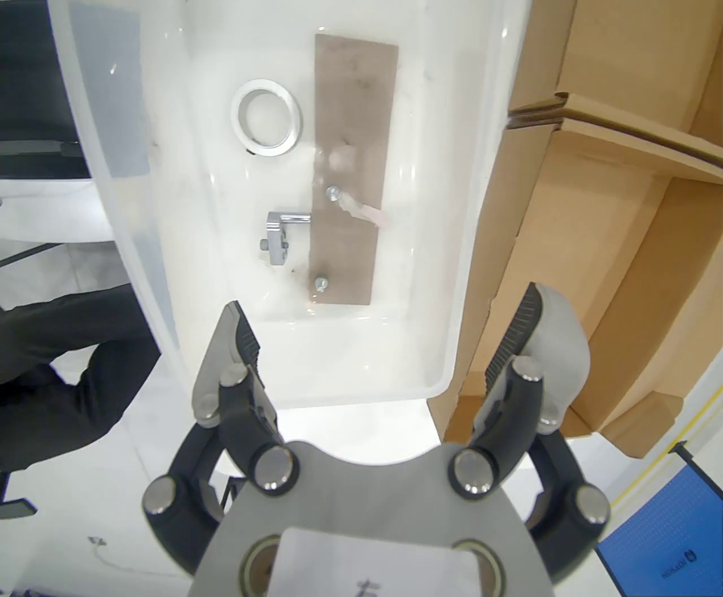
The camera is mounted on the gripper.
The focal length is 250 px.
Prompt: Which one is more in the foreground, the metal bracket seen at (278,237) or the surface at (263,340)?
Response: The metal bracket seen at (278,237).

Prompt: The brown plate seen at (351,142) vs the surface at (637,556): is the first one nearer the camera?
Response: Yes.

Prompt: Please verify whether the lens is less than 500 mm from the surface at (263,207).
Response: Yes.

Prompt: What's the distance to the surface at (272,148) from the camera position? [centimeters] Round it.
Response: 20 cm.

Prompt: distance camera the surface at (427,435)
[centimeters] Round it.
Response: 41 cm.

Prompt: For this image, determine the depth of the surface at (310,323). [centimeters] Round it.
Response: 28 cm.

